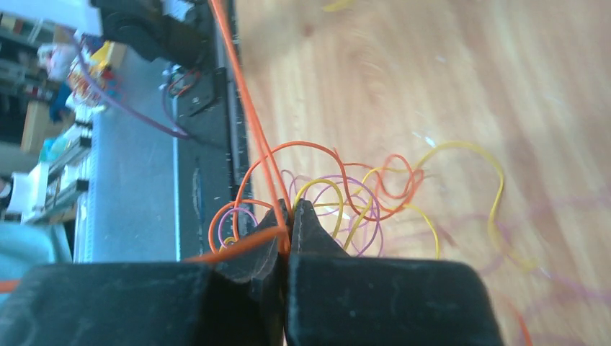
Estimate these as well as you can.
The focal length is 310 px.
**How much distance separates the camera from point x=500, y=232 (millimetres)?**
About 212 millimetres.

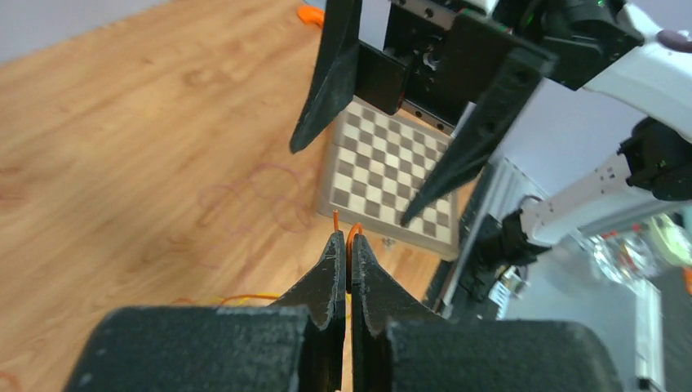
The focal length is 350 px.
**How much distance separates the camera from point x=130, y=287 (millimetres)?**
About 439 millimetres.

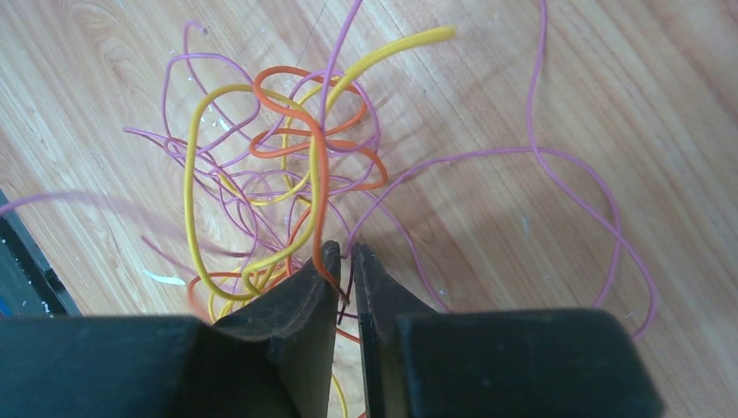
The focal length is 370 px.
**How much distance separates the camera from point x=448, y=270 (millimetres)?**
About 138 millimetres.

